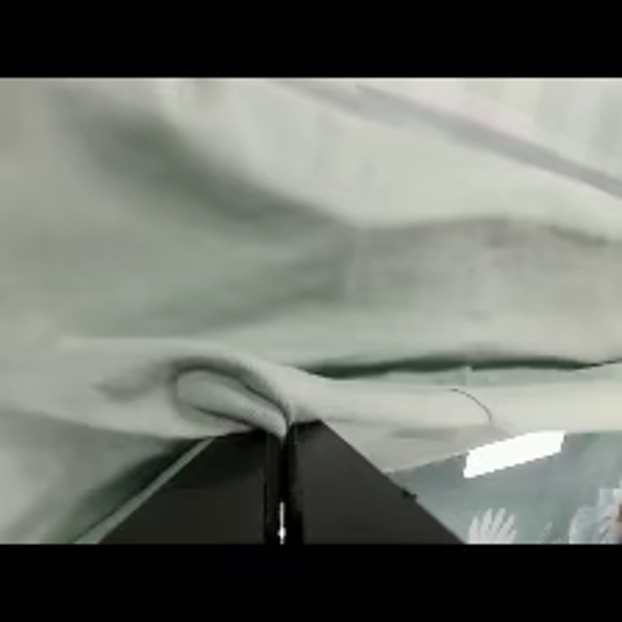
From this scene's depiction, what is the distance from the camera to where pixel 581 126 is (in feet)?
1.454

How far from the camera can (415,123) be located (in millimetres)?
335

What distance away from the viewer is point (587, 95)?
0.438 metres

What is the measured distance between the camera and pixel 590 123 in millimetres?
449

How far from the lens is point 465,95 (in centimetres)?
35.7

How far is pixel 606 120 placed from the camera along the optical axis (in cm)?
46.3

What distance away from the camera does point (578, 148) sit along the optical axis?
447mm

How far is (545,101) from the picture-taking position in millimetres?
408

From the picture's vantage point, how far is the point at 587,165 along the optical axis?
460 mm

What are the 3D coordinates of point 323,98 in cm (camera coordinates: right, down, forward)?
(1.5, -9.7, 29.1)
